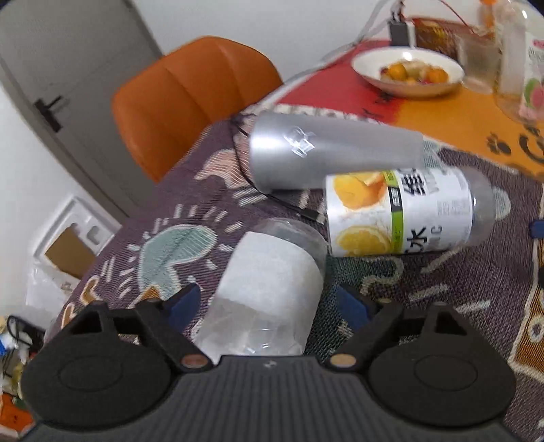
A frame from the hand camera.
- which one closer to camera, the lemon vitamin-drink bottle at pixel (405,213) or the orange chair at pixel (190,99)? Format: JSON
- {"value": "lemon vitamin-drink bottle"}
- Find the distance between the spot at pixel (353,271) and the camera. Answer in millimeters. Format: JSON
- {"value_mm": 188}
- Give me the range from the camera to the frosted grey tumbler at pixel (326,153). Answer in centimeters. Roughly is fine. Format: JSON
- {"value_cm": 19}
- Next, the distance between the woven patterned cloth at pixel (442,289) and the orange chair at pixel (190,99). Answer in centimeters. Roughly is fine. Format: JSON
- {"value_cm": 67}
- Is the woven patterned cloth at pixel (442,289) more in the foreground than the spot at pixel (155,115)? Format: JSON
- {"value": true}
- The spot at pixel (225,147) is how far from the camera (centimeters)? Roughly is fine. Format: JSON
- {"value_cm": 35}
